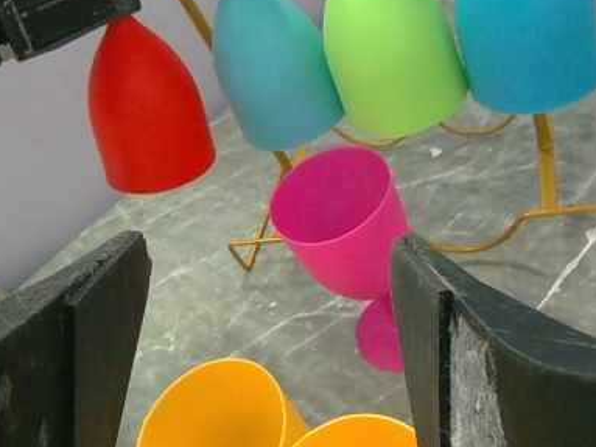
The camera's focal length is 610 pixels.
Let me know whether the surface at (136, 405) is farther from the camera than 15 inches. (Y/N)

Y

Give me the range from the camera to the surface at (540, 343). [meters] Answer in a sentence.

The z-distance from the camera to the surface at (540, 343) is 0.080 meters.

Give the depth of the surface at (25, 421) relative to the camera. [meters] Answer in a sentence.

The estimated depth of the surface at (25, 421) from the camera is 0.085 meters.

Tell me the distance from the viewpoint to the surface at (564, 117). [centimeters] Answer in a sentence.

The camera sees the surface at (564, 117) at a depth of 57.6 centimeters.

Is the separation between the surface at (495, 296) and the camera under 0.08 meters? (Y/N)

N

